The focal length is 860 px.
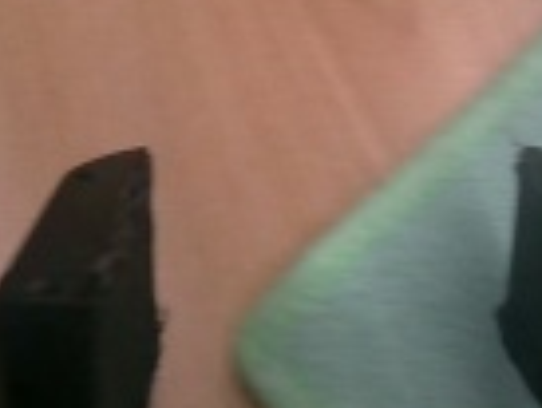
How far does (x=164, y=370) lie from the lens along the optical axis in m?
0.125

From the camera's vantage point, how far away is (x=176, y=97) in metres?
0.143

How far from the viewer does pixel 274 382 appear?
0.122m

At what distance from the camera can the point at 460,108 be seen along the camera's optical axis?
13.4 centimetres

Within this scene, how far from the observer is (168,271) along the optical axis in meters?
0.131

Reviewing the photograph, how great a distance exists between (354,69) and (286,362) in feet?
0.160

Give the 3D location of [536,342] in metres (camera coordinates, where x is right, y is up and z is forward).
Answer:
(0.028, -0.014, 0.092)

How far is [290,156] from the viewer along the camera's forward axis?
0.444 ft

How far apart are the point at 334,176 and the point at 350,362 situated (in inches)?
1.14

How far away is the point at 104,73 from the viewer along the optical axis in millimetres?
147

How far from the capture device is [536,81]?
13.4 cm

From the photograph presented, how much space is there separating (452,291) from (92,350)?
0.221 ft

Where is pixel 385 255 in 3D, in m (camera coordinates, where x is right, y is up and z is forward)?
(0.017, -0.007, 0.127)

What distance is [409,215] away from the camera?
12.9cm

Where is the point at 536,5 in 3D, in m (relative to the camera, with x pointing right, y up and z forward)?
(0.043, 0.032, 0.140)
